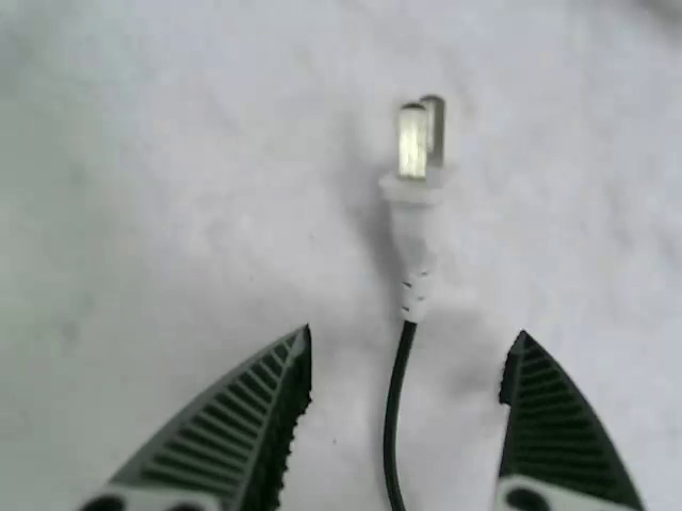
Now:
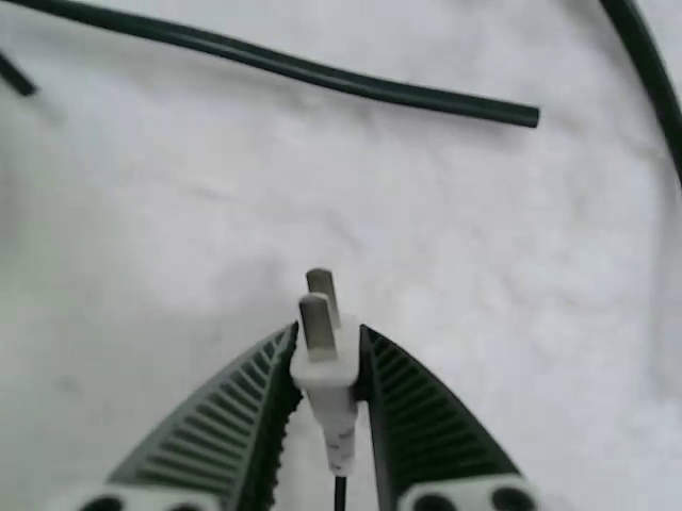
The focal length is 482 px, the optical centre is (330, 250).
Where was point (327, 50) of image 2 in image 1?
out of view
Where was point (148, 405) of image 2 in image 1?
[143, 263]
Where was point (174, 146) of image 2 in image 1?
out of view
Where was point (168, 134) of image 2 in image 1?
out of view
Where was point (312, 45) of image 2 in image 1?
out of view
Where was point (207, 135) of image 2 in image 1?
out of view
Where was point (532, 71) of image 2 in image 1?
out of view
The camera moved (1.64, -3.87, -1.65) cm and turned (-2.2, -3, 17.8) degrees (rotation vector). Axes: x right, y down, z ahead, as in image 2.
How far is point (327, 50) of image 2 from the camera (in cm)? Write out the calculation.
In image 1: out of view, so can't triangulate
Depth ≈ 11.7 cm
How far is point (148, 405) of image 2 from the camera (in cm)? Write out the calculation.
In image 1: (143, 263)
Lens distortion: small
Without the rotation = (143, 263) rotated by (2.2, 3, -17.8) degrees = (181, 296)
Parallax in y = 296 - 405 = -109 px
Pixels from centre = 296 - 250 = 46 px
Depth = (focal length · move down - pixels from centre · move ahead) / parallax = (482 · (-3.87) - 46 · (-1.65)) / (-109) = (-1865.34 - (-75.9)) / (-109) = -1789.44 / (-109) = 16.4 cm
